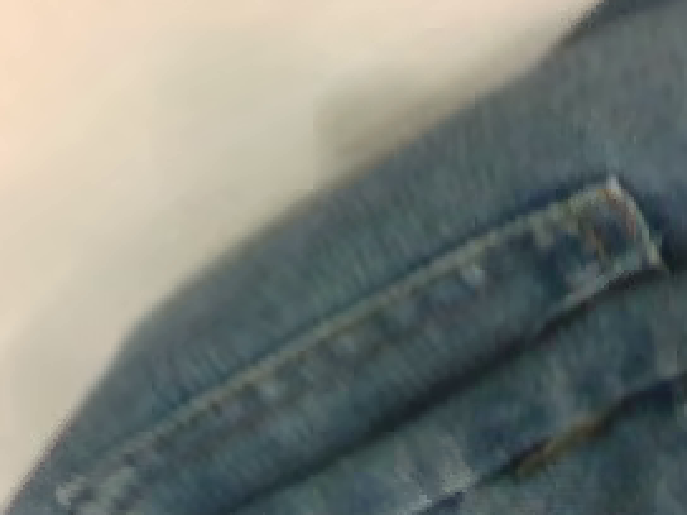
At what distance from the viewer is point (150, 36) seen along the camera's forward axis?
25.0cm

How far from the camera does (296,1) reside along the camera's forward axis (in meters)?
0.25

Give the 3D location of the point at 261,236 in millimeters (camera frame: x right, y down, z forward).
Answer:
(-13, -3, 243)

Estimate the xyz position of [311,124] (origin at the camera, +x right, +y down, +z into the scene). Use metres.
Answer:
(-0.005, -0.021, 0.245)

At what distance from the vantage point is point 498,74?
0.24m

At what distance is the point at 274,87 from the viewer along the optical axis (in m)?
0.25

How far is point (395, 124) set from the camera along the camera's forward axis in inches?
9.57

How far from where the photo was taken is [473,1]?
24.1 cm

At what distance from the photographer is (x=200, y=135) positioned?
249 millimetres

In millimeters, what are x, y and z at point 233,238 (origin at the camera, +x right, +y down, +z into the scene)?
(-18, -3, 248)

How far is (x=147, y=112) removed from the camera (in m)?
0.25

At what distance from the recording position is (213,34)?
9.78 inches
